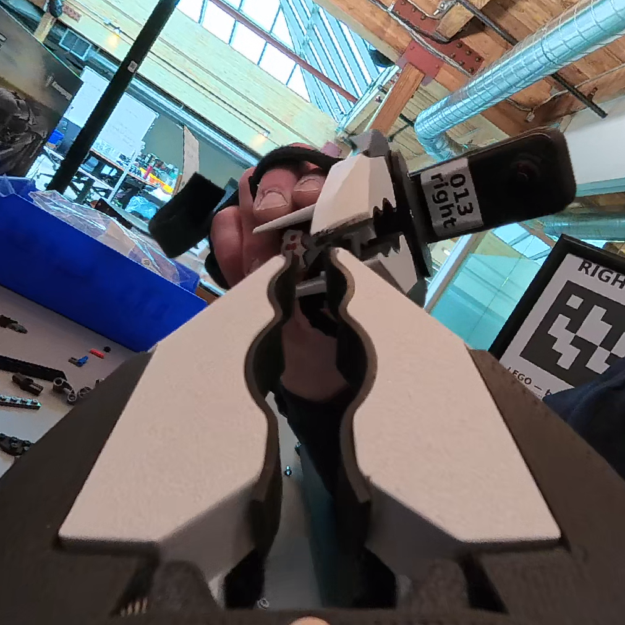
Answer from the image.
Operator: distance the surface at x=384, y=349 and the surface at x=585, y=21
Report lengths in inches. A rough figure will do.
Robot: 114 inches
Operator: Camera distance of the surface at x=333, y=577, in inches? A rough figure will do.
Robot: 16 inches
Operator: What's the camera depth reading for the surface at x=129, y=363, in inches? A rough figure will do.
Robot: 4 inches
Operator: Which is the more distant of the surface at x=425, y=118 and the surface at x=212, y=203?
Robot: the surface at x=425, y=118
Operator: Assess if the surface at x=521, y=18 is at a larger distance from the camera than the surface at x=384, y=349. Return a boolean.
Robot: true
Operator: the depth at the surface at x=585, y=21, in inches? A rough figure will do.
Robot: 91 inches
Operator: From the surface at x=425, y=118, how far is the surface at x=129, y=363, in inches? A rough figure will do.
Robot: 184 inches
